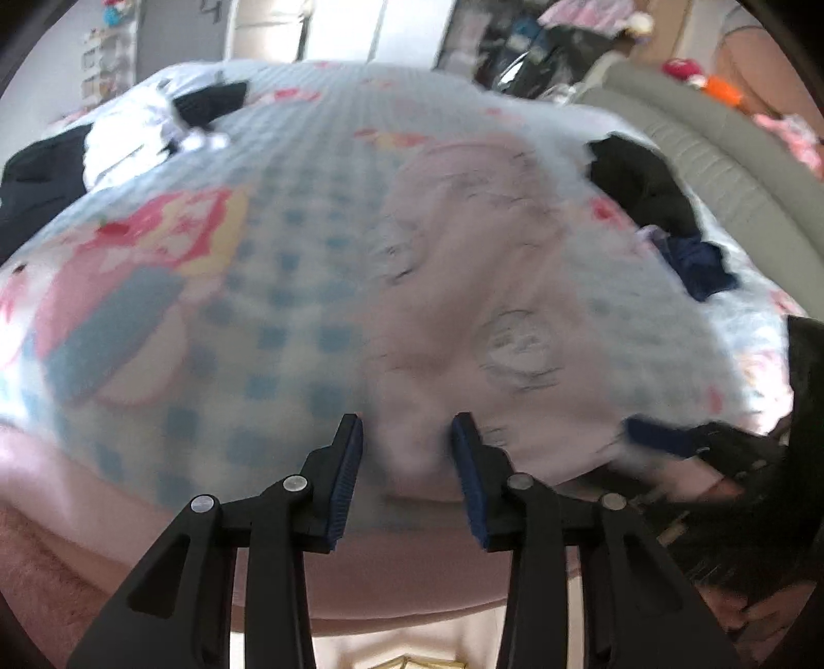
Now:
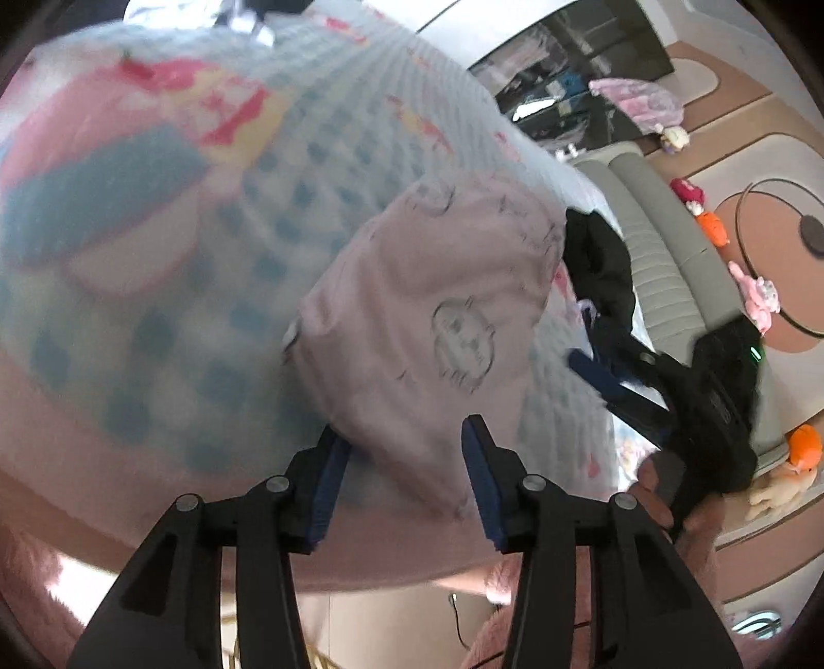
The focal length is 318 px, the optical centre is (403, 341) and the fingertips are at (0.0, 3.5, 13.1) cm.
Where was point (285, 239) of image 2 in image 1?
[281, 307]
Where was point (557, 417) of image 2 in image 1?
[653, 361]
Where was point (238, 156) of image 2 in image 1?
[216, 258]
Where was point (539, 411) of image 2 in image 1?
[627, 362]
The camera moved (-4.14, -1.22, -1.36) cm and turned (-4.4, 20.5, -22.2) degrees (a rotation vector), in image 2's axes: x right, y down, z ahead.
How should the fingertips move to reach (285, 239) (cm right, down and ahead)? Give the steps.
Same point in image 1: (281, 307)
Lens distortion: small
Without the rotation = (281, 307) rotated by (4.4, -20.5, 22.2) degrees = (157, 191)
Shift in x = 157 - 285 = -128 px
Pixels from centre = 157 - 403 = -246 px
Depth = (focal length * move right - pixels from centre * move ahead) / shift = (318 * (-4.14) - (-246) * (-1.36)) / (-128) = (-1316.52 - 334.56) / (-128) = -1651.08 / (-128) = 12.9 cm
Right of the camera ~ -5.3 cm
Down from the camera ~ -4.5 cm
Offset = (right, down, depth) - fingertips = (-5.3, -4.5, 12.9) - (0.0, 3.5, 13.1) = (-5.3, -8.0, -0.2) cm
Would closing now pinch that exact spot? no
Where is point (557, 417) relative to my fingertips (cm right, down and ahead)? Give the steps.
Same point in image 1: (653, 361)
Lens distortion: too large to triangulate
Depth ~ 25.9 cm
Right of the camera ~ 13.9 cm
Down from the camera ~ 6.9 cm
Offset = (right, down, depth) - fingertips = (13.9, 6.9, 25.9) - (0.0, 3.5, 13.1) = (13.9, 3.4, 12.8) cm
Would closing now pinch that exact spot? no
